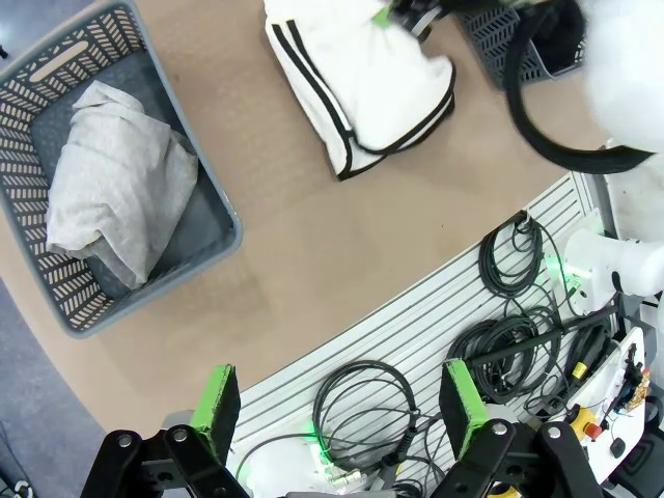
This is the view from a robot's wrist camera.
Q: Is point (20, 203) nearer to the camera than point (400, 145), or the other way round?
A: point (20, 203)
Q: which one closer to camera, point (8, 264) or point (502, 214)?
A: point (8, 264)
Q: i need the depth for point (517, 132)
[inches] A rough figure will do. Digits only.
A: 21
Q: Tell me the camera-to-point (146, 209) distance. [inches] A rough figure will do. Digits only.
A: 14
